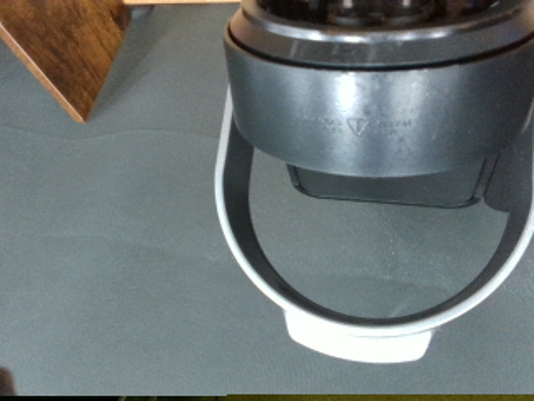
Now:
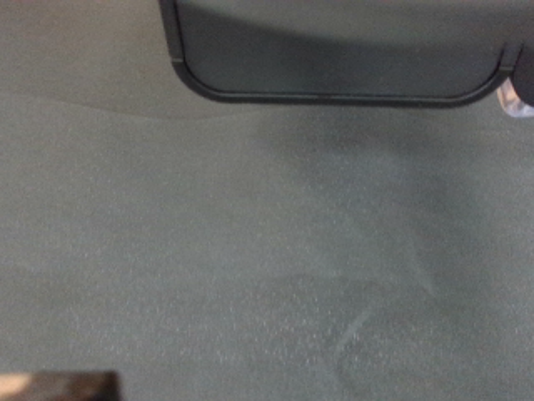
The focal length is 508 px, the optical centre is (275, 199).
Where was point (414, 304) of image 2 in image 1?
[436, 300]
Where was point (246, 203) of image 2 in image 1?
[335, 222]
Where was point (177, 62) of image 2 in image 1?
[295, 185]
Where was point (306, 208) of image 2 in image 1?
[374, 228]
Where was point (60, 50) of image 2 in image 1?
[211, 93]
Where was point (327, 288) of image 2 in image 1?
[382, 286]
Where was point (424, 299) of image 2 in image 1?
[443, 297]
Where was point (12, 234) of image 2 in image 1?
[197, 237]
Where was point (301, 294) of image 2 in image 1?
[366, 289]
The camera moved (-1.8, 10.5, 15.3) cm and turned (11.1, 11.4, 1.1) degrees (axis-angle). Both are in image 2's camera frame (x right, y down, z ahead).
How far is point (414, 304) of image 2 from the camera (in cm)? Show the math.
In image 1: (436, 300)
Lens distortion: small
Corrected for the turn = (436, 300) rotated by (-11.1, -11.4, -1.1) degrees = (339, 399)
Parallax in y = 399 - 304 = 95 px
Pixels from centre = 399 - 199 = 200 px
Depth = (focal length × move down - pixels from centre × move ahead) / parallax = (508 × 10.5 - 200 × 15.3) / 95 = (5334 - 3060) / 95 = 2274 / 95 = 23.9 cm
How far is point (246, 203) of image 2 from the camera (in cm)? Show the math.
In image 1: (335, 222)
Lens distortion: small
Corrected for the turn = (335, 222) rotated by (-11.1, -11.4, -1.1) degrees = (235, 323)
Parallax in y = 323 - 203 = 120 px
Pixels from centre = 323 - 199 = 124 px
Depth = (focal length × move down - pixels from centre × move ahead) / parallax = (508 × 10.5 - 124 × 15.3) / 120 = (5334 - 1897.2) / 120 = 3436.8 / 120 = 28.6 cm
